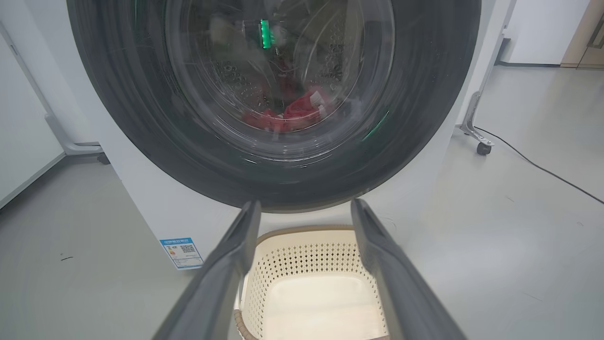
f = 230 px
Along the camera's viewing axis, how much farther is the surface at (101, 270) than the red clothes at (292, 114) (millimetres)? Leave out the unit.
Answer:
128
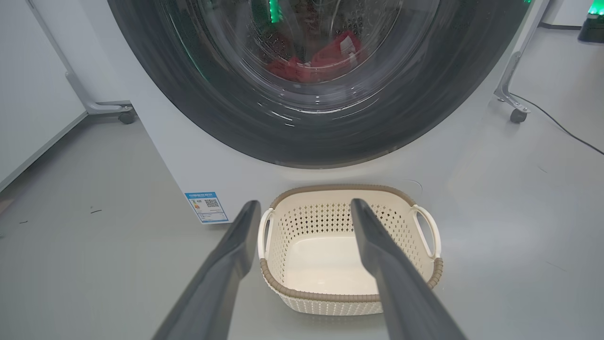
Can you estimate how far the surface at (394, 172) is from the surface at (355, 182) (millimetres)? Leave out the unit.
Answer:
82
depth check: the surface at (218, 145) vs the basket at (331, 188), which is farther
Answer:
basket at (331, 188)
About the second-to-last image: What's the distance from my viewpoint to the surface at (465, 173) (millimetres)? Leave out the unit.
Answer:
905
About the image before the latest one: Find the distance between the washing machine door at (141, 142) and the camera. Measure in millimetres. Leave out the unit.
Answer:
307
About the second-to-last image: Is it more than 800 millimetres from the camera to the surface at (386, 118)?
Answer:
nope
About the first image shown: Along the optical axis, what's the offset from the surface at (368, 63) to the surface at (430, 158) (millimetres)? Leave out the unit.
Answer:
83
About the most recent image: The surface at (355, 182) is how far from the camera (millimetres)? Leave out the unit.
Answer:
483
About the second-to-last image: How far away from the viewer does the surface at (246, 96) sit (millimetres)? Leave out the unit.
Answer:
402
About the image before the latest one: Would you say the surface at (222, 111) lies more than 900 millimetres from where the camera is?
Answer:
nope
